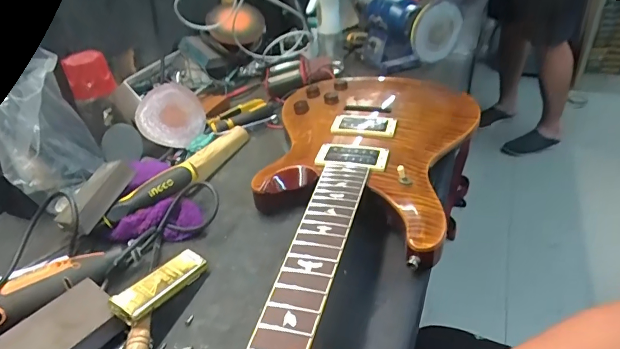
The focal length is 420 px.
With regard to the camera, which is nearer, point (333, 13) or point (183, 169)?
point (183, 169)

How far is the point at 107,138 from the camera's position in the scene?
27.46 inches

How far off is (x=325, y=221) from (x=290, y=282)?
86mm

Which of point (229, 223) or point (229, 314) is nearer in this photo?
point (229, 314)

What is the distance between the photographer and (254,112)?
0.775 meters

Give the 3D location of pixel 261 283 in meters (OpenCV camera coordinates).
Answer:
(-0.056, 0.124, 0.478)

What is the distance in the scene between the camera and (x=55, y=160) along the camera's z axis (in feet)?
1.915

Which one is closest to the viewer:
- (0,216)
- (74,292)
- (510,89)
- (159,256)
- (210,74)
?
(74,292)

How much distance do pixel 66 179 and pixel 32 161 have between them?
0.049 m

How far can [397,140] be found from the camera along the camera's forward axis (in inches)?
22.98

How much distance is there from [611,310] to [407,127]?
1.078ft

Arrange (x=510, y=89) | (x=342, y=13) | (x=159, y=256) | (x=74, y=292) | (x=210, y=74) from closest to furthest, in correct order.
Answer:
(x=74, y=292)
(x=159, y=256)
(x=210, y=74)
(x=342, y=13)
(x=510, y=89)

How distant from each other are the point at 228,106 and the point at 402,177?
449 millimetres

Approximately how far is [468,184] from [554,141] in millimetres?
515

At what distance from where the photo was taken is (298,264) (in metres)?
0.409

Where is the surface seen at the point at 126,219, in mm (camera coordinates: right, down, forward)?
(-232, 57, 532)

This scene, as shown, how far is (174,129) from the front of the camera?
68.2 cm

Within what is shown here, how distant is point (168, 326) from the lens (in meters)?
0.434

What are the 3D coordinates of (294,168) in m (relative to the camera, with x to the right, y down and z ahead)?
(-0.020, -0.008, 0.552)

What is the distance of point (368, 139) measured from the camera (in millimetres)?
584

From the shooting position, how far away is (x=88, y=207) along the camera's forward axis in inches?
21.55

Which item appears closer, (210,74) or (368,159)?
(368,159)

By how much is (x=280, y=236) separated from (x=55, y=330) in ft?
0.831
